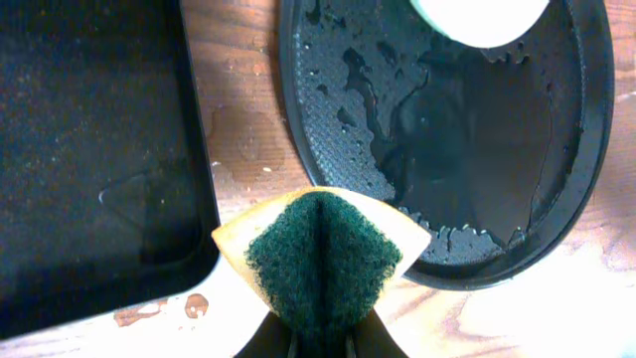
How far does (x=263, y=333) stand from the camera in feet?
0.205

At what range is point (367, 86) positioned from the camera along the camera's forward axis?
0.248 metres

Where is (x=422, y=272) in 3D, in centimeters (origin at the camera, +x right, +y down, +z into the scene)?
(8.4, 7.7, 26.2)

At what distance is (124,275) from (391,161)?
0.653 feet

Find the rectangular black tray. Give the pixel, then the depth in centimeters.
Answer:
(89, 149), 18.2 centimeters

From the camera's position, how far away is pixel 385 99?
255 millimetres

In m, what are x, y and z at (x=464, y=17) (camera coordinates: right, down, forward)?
(0.124, -0.139, 0.275)

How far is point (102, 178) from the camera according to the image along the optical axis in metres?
0.184

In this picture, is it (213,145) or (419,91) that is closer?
(213,145)

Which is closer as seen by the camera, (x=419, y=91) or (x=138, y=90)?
(x=138, y=90)

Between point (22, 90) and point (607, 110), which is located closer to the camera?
point (22, 90)

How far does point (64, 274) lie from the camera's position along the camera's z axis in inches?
7.05

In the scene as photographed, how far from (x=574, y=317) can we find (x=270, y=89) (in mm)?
422

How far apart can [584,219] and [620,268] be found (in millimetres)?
102

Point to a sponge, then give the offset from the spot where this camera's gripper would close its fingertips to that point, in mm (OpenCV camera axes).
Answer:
(320, 261), offset (1, -15, -21)

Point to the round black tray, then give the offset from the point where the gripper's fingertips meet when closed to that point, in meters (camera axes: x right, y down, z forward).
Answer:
[467, 149], offset (0.134, -0.060, 0.195)

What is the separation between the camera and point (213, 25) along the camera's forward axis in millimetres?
209

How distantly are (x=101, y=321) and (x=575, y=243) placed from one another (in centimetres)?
45.7

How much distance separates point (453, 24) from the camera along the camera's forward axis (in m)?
0.266

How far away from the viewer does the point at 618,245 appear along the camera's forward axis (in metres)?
0.397
